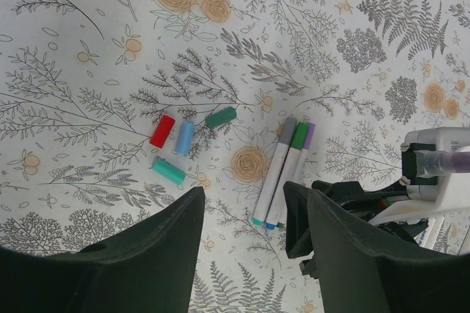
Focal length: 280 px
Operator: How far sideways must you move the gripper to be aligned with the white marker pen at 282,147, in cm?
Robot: 2.4 centimeters to the right
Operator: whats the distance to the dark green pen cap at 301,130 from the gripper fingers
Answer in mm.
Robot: 173 millimeters
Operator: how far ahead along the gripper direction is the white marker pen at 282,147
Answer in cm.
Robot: 12.4 centimeters
